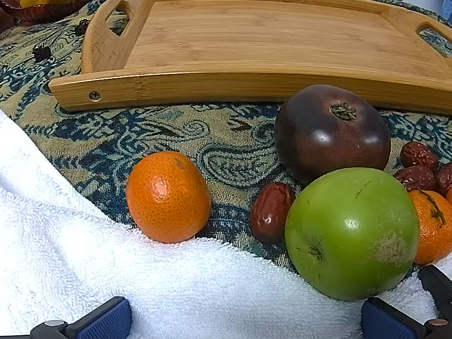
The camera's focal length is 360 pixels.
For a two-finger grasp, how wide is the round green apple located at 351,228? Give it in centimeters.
~5.7 cm.
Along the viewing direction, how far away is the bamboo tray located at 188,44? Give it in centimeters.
~28.1 cm.
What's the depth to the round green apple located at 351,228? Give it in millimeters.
~130 mm.
